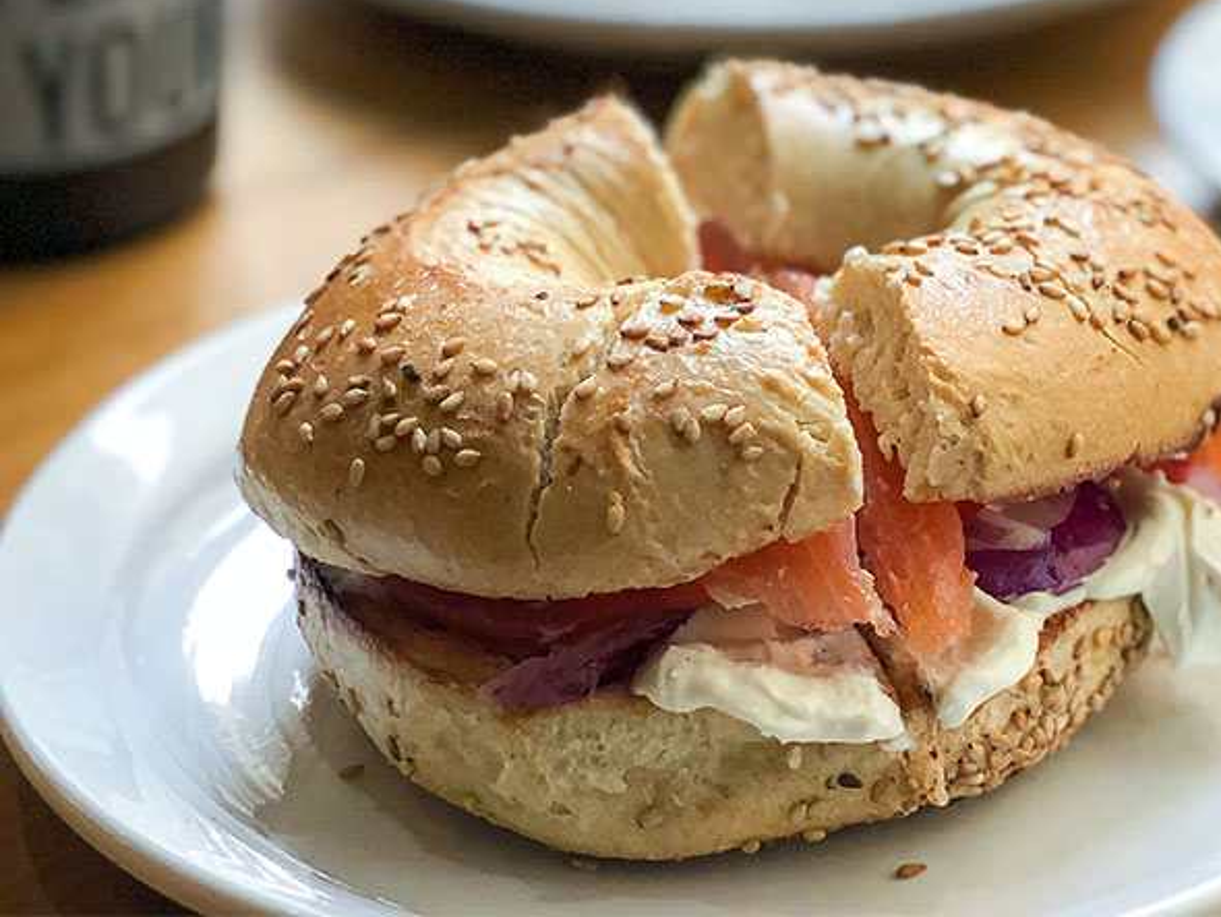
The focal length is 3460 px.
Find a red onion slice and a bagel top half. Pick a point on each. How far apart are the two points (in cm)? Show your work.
Red onion slice: at (582, 663), depth ≈ 38.1 cm
Bagel top half: at (729, 386), depth ≈ 37.9 cm
Offset in the image plane ≈ 3.5 cm
Depth offset = 38.1 - 37.9 = 0.2 cm
Straight-line distance = √(offset in the image plane² + depth offset²) = √(3.5² + 0.2²) = 3.5 cm
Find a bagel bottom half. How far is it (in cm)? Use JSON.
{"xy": [696, 756], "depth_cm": 37.9}
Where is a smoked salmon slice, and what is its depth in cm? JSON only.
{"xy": [913, 551], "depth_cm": 38.6}
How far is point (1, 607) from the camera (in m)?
0.417
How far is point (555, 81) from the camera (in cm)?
62.2
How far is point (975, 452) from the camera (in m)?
0.381
